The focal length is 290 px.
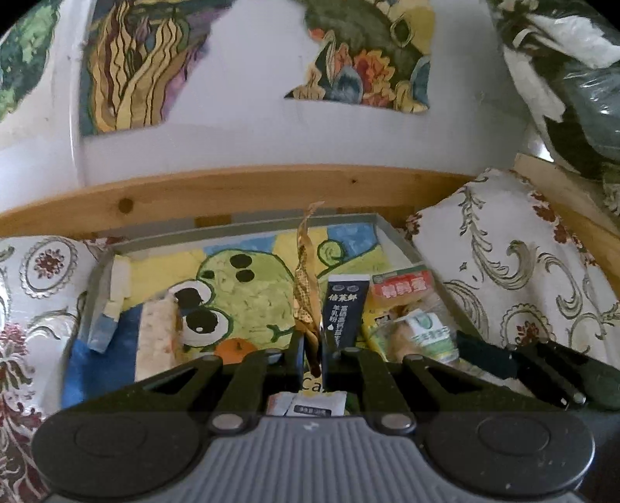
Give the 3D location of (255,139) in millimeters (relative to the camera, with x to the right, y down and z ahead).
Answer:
(-78, -174, 355)

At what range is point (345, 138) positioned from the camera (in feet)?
1.28

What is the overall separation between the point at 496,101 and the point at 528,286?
0.43 metres

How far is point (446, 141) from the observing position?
17.26 inches

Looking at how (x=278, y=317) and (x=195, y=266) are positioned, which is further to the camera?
(x=195, y=266)

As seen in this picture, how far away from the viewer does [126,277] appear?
10.91 inches

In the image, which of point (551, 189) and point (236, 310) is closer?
point (236, 310)

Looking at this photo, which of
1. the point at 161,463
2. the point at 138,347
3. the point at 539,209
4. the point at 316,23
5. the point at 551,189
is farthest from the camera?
the point at 551,189

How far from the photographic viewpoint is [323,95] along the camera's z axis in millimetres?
351

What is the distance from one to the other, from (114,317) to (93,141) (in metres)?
0.24

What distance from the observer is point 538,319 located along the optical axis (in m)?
0.22

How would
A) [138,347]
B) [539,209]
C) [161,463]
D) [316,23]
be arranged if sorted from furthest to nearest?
1. [316,23]
2. [539,209]
3. [138,347]
4. [161,463]

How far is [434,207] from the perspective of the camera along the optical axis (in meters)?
0.34

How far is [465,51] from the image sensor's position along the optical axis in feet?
1.17

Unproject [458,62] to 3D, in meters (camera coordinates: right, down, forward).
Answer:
(0.262, -0.371, 0.365)

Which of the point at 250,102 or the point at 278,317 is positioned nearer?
the point at 278,317

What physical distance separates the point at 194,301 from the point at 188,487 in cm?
25.9

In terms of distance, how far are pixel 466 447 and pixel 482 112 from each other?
59.4 cm

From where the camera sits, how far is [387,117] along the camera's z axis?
1.284 ft

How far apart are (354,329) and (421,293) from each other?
0.257 feet

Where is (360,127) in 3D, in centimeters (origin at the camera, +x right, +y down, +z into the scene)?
(7.1, -21.2, 38.9)

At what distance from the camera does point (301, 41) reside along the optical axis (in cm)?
30.1

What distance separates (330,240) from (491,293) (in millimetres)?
205
